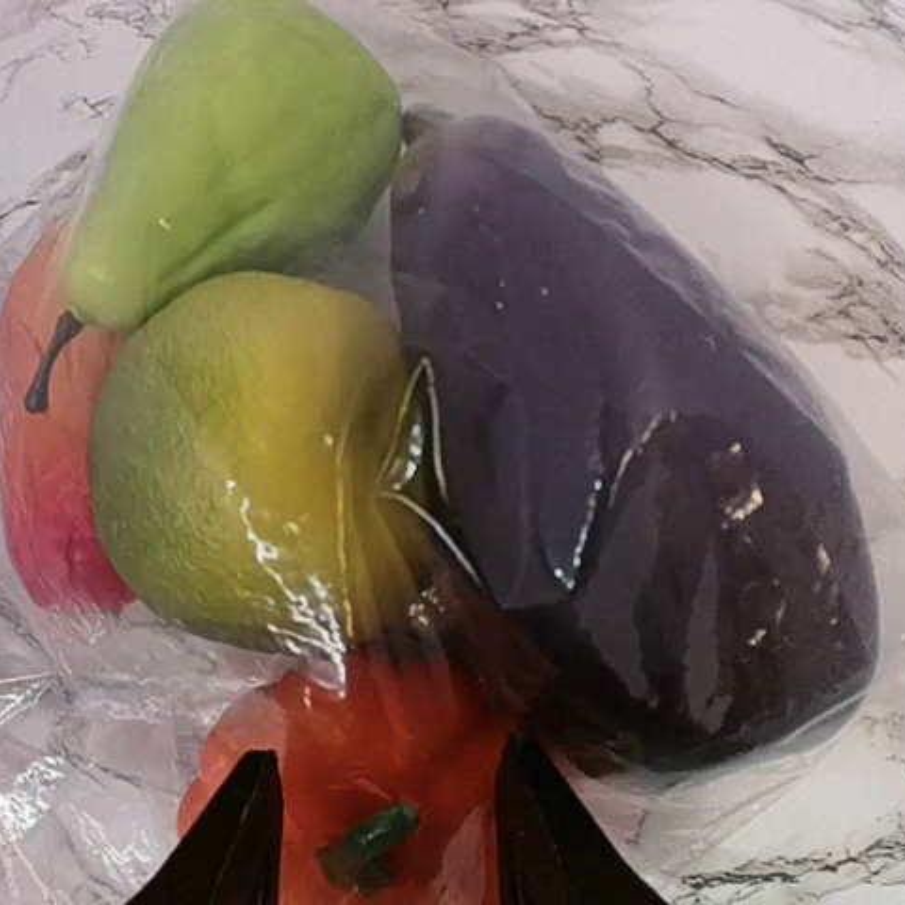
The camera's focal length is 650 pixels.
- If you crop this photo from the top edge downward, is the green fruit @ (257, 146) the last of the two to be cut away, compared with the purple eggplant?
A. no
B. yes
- A
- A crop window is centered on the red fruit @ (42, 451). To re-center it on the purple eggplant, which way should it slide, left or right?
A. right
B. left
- A
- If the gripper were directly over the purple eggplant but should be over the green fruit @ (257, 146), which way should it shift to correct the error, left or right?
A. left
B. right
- A
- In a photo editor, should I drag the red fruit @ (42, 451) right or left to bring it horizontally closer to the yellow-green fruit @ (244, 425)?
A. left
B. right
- B
